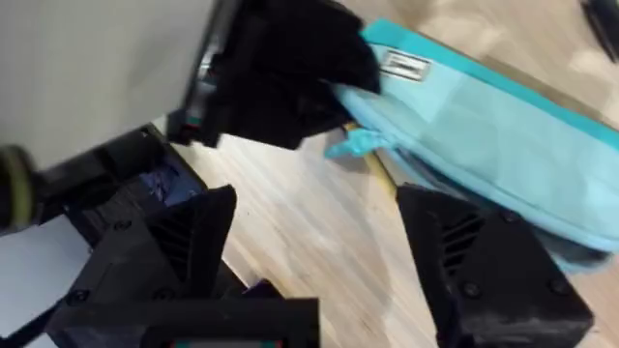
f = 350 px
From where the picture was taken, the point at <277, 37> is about 17.6 centimeters away.
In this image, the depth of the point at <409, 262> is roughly 35.7 centimeters.
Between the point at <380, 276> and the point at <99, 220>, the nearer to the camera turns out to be the point at <380, 276>.
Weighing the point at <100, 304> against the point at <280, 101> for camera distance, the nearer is the point at <100, 304>.
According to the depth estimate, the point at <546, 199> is 20.1 centimeters from the camera.
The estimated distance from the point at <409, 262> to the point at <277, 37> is 26.8 centimeters.
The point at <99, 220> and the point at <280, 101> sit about 230.5 centimeters from each other.
